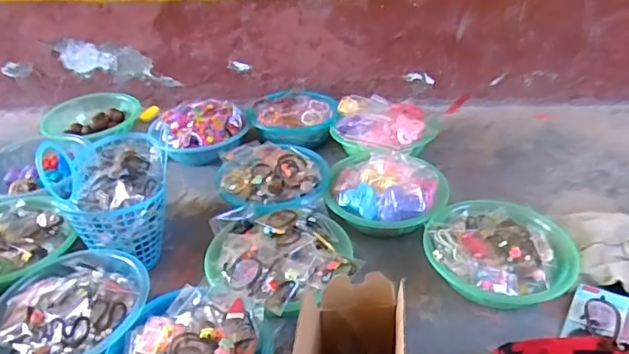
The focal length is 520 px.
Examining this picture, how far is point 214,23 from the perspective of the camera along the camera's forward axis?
52.87 inches

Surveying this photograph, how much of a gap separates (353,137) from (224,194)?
0.335m

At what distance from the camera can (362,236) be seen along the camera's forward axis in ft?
3.171

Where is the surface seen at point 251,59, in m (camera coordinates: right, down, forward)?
(-0.167, -0.311, 1.372)

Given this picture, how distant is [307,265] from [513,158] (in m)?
0.640

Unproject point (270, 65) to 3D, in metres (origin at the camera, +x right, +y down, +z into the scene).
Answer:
(-0.116, -0.294, 1.370)

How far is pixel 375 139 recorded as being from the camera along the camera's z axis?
1129 millimetres

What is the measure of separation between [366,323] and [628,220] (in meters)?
0.552

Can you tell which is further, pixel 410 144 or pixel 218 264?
pixel 410 144

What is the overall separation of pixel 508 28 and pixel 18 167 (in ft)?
4.106

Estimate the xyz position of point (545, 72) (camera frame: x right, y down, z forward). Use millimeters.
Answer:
(620, -280, 1388)

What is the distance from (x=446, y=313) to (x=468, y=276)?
7.4 centimetres

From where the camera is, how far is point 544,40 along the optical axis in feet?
4.409

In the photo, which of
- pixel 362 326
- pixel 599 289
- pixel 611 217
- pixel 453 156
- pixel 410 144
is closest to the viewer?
pixel 362 326

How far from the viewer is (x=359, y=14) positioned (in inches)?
51.00

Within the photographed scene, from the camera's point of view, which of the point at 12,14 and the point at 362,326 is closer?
the point at 362,326

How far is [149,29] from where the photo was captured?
1.333m

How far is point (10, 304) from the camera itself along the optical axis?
2.640 ft

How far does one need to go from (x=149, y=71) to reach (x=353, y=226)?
0.777 meters

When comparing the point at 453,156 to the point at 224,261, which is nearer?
the point at 224,261

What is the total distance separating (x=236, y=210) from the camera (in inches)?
36.27

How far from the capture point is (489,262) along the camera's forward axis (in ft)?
2.772

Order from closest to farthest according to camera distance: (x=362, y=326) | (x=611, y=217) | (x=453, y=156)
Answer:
(x=362, y=326), (x=611, y=217), (x=453, y=156)
